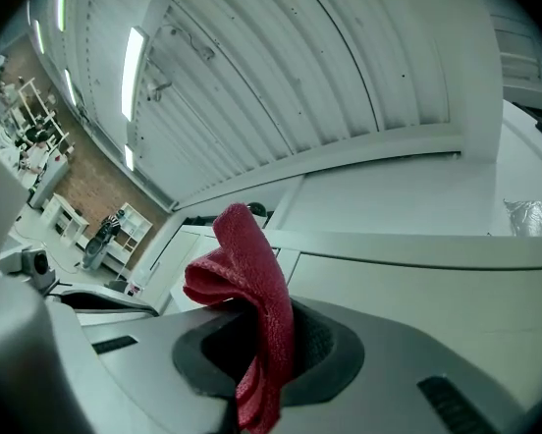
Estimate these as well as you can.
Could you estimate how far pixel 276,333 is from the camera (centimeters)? 6.8 centimeters
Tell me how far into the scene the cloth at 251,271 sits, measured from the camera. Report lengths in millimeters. 75 millimeters
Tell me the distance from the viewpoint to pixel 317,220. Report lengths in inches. 32.9 inches
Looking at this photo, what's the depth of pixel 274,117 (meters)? 1.083 meters
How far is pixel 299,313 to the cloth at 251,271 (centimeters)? 3.7 centimeters
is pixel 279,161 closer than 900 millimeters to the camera No
